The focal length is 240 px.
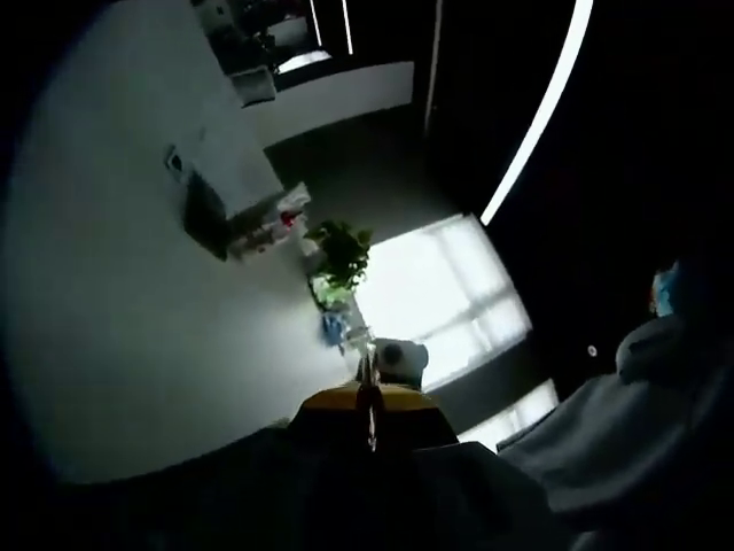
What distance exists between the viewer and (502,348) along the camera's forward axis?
2.457m

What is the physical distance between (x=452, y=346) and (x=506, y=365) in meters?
0.742

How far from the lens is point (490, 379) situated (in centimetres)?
235.1

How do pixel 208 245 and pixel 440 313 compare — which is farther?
pixel 440 313

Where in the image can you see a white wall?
(126, 333)

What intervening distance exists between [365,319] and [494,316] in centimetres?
152.6

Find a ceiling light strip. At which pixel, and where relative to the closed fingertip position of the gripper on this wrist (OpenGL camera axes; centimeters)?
(539, 121), offset (120.1, 114.9, -103.2)

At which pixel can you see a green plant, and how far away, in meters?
(338, 262), 1.216 meters

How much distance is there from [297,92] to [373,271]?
7.502 feet

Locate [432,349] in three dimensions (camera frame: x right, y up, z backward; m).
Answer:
(0.666, -0.801, -2.500)

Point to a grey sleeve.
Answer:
(625, 418)

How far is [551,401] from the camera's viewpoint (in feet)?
7.140

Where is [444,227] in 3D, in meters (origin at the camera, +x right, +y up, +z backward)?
(0.927, 0.605, -2.961)

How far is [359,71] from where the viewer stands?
2.079 metres

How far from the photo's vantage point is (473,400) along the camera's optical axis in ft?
7.496

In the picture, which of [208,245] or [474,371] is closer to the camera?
[208,245]

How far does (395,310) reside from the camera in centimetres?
264.6

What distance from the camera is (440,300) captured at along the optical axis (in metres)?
2.671

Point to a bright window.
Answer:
(442, 308)

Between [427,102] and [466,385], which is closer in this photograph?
[466,385]

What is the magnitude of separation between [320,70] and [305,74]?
0.588 ft

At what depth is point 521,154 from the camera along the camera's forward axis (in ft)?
5.024
